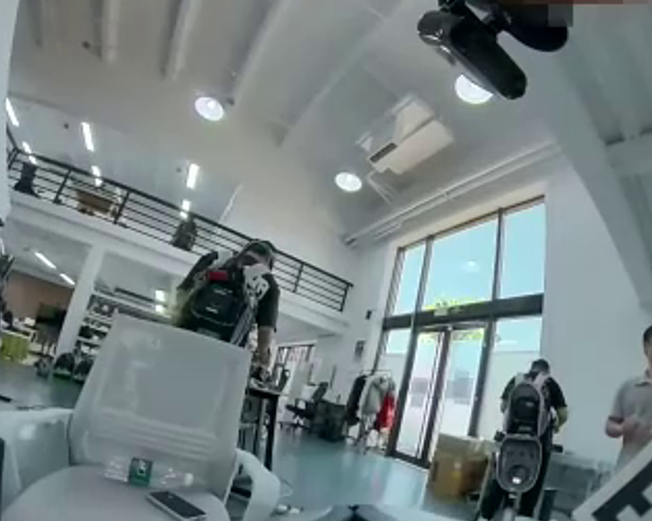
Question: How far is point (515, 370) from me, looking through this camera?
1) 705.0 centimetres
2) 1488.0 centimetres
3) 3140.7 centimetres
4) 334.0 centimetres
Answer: 4) 334.0 centimetres

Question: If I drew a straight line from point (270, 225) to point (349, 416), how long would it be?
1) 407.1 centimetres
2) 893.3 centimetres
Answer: 1) 407.1 centimetres

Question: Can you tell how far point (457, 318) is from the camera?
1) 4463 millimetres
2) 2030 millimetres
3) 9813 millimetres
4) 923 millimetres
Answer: 1) 4463 millimetres

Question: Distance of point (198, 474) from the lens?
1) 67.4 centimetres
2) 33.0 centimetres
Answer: 1) 67.4 centimetres

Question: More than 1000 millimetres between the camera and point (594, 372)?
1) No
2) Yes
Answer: 2) Yes

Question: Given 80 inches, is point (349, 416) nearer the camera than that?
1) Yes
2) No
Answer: 2) No

